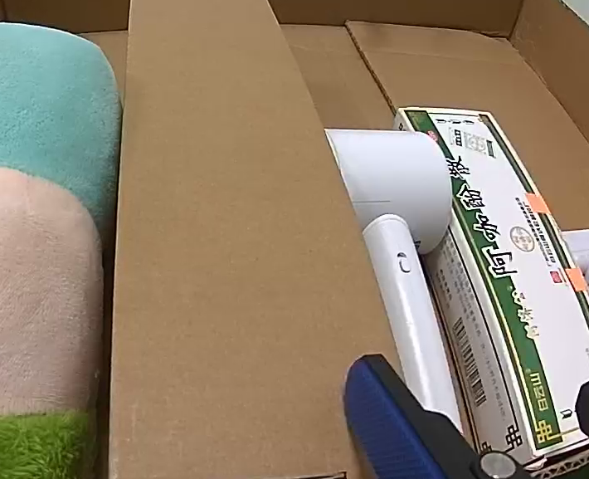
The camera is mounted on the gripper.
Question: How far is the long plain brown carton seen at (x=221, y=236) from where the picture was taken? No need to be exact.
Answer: 15cm from the camera.

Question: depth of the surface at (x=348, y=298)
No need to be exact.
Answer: Depth: 15cm.

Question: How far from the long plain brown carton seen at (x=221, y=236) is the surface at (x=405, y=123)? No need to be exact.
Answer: roughly 14cm

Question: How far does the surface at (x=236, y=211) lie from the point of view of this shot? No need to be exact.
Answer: I'd estimate 16cm.

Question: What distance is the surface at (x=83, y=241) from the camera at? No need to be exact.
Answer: 14cm, roughly.

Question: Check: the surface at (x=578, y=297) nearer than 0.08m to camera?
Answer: No.

